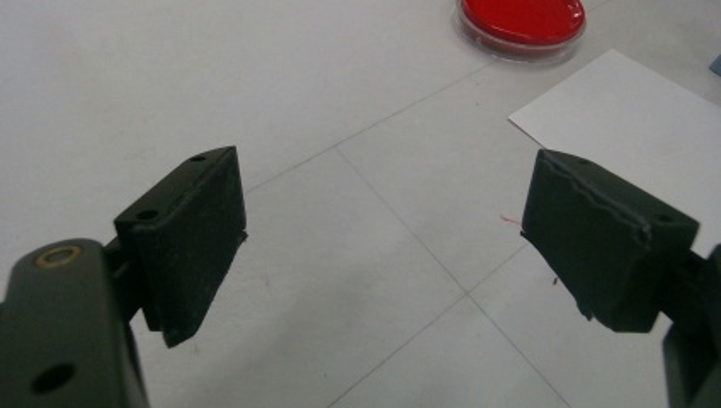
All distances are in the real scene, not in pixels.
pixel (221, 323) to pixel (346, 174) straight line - 8.2 cm
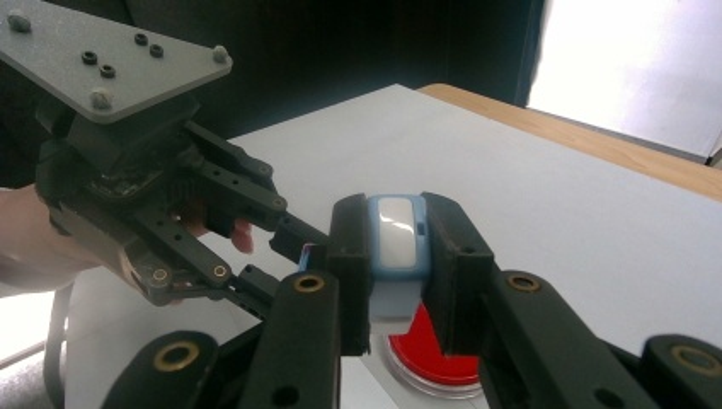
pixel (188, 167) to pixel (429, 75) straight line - 136.7 cm
